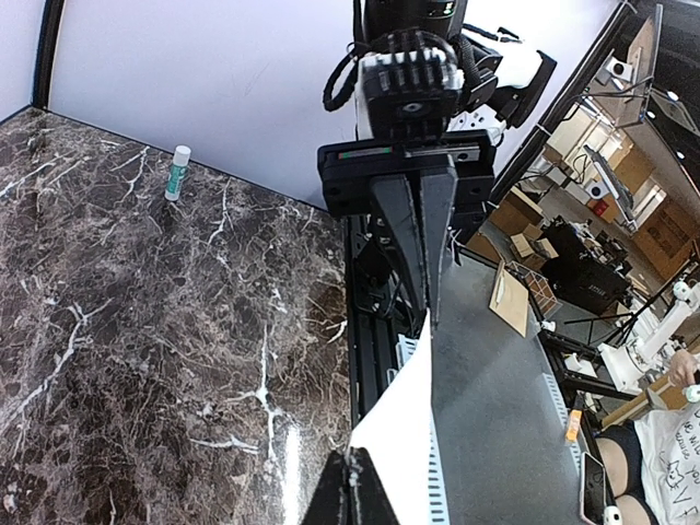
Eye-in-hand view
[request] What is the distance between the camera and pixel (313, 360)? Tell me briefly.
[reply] Looks like 46.4 cm.
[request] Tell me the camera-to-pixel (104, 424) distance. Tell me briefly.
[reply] 28.3 cm or so.
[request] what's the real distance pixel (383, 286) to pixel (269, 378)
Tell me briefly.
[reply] I'd say 28.0 cm.
